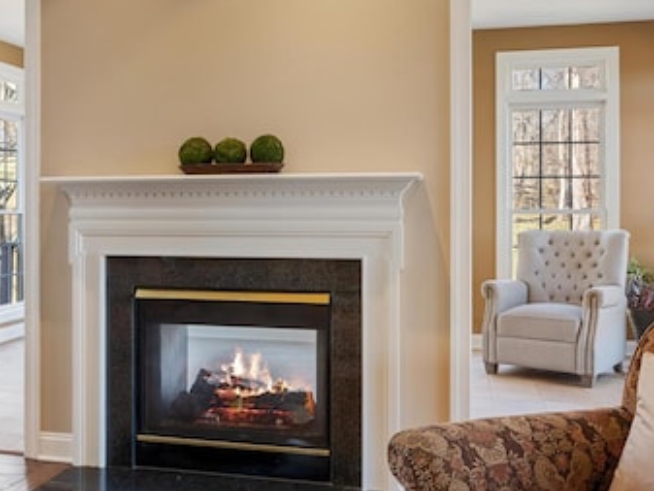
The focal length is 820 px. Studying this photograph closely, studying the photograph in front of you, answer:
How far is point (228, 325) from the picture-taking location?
3615mm

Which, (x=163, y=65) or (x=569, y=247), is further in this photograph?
(x=569, y=247)

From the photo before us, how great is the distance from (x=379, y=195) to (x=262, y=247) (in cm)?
55

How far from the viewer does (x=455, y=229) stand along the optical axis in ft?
11.3

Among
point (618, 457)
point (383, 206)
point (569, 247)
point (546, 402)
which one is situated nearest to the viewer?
point (618, 457)

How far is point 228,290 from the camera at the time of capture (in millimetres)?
3561

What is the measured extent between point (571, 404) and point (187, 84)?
3.20 metres

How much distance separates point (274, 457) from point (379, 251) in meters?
1.02

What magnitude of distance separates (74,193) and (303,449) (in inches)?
59.2

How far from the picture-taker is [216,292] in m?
3.57

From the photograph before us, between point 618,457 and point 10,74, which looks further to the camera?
point 10,74

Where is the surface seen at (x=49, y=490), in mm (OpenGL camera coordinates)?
(-1154, -1017, -3346)

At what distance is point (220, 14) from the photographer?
3.55 m

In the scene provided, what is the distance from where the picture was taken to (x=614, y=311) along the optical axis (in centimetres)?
606

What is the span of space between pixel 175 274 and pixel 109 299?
0.34 metres

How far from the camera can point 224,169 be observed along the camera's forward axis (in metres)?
3.43

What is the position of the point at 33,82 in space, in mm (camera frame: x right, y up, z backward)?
(-1370, 763, -3681)

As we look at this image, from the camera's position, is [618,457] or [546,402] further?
[546,402]

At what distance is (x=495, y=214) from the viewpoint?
707cm

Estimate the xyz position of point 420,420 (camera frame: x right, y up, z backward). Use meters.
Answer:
(0.38, -0.72, -3.48)

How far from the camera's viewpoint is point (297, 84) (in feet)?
11.5

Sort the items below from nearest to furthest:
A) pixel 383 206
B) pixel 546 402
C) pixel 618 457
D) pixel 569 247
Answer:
pixel 618 457, pixel 383 206, pixel 546 402, pixel 569 247

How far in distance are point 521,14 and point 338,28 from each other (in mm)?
3449
